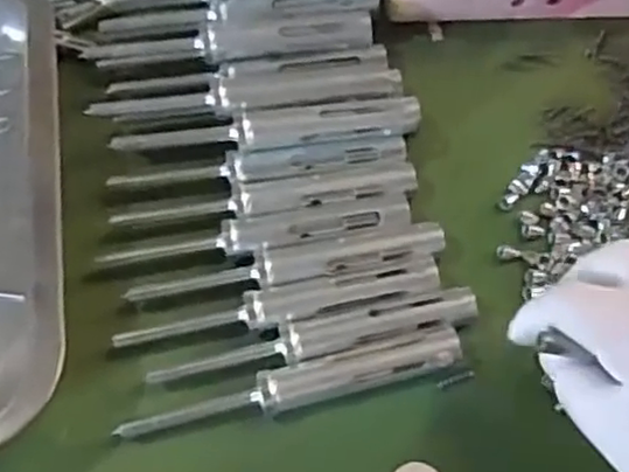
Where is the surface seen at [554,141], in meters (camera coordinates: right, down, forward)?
(0.127, -0.050, 0.380)

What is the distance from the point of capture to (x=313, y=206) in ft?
1.20

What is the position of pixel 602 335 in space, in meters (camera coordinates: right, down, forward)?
(0.104, 0.036, 0.255)

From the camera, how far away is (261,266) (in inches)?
13.55

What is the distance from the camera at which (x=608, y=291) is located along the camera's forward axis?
260 millimetres

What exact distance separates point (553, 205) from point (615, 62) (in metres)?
0.10

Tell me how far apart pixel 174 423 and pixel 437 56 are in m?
0.24

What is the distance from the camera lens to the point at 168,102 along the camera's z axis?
15.37 inches

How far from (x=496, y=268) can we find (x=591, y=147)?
88 mm

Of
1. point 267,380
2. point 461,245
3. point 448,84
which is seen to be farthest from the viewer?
point 448,84

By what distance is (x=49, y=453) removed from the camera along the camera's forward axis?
0.33 meters

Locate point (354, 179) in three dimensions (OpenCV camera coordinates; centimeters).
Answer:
(2.1, -2.8, 36.9)

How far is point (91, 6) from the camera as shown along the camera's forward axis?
43.2 centimetres

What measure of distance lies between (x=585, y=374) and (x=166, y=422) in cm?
17.5

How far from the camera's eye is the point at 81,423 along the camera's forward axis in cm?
33.6

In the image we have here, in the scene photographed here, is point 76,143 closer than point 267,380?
No

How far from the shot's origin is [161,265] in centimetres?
37.0

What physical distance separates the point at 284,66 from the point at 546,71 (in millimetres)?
143

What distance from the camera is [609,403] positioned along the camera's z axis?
0.26 metres

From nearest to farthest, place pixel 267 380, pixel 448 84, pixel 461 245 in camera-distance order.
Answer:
pixel 267 380
pixel 461 245
pixel 448 84

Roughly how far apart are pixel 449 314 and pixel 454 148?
0.10 m

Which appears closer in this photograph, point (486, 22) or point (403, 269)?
point (403, 269)

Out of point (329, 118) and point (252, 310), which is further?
point (329, 118)
